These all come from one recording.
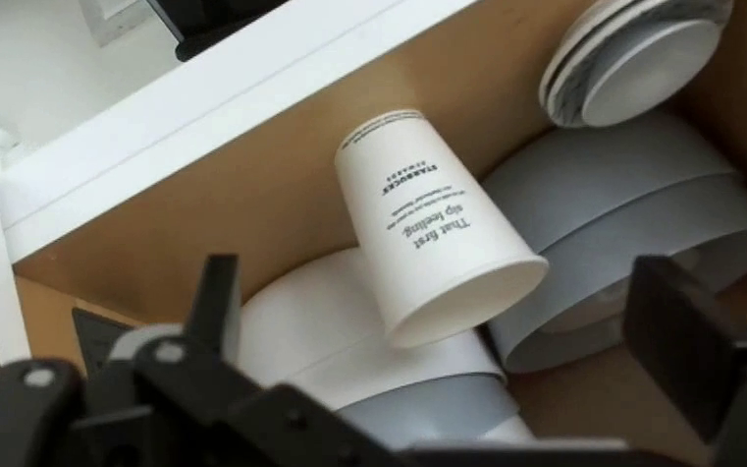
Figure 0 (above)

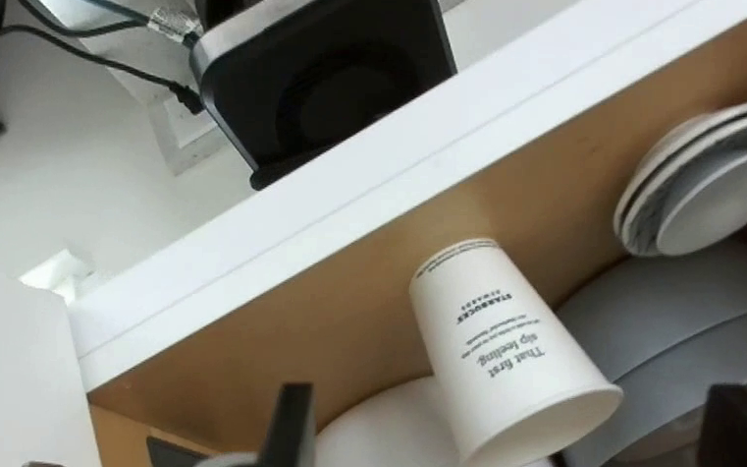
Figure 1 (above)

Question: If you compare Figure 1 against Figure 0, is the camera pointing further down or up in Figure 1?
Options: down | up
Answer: up

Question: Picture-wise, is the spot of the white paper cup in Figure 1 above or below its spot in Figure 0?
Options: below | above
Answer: below

